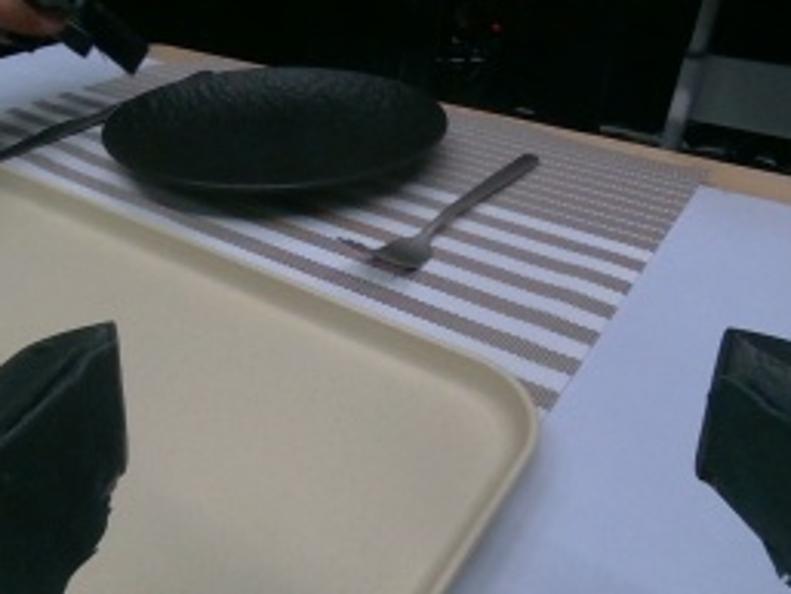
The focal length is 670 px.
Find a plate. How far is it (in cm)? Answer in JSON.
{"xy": [278, 121], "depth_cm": 44.4}
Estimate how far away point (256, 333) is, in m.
0.267
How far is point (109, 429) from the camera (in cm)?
8.4
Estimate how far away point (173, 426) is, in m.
0.227
